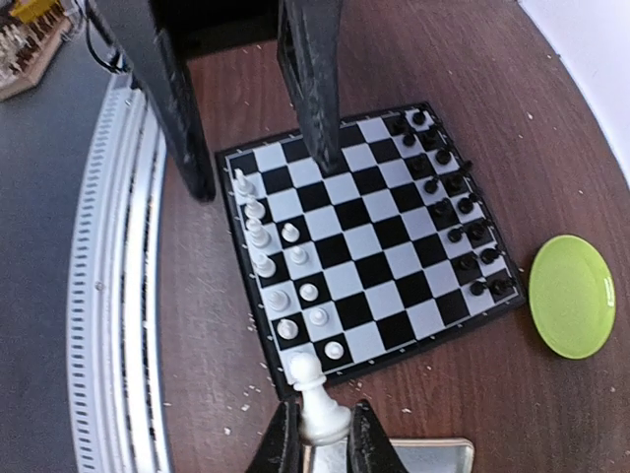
1. Tell me the distance from the viewpoint to pixel (405, 287).
a) 67.0 centimetres b) 32.0 centimetres
b) 32.0 centimetres
2. I want to know how far pixel (278, 152) is from the camera.
a) 78.2 centimetres b) 37.1 centimetres
b) 37.1 centimetres
3. In this picture, how far from the camera is pixel (491, 239)?
a) 9.3 centimetres b) 33.7 centimetres c) 4.9 centimetres d) 17.7 centimetres
b) 33.7 centimetres
